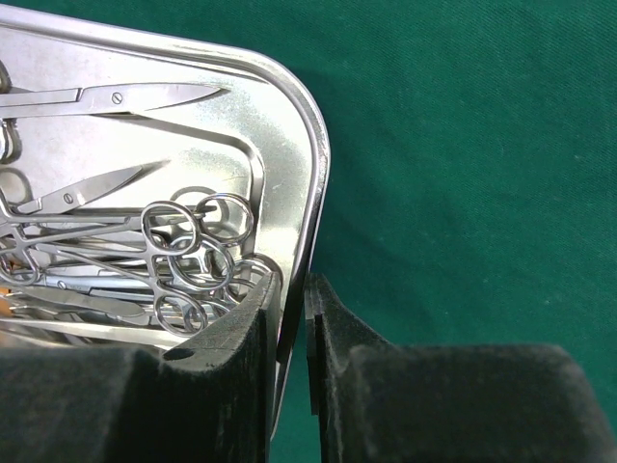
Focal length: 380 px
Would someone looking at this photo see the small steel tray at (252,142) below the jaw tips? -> No.
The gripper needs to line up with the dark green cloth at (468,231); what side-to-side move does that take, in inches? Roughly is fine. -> Just about 3 inches to the right.
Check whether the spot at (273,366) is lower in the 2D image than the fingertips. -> Yes.
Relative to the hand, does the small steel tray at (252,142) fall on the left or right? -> Left.
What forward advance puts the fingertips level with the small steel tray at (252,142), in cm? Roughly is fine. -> The small steel tray at (252,142) is 5 centimetres ahead.
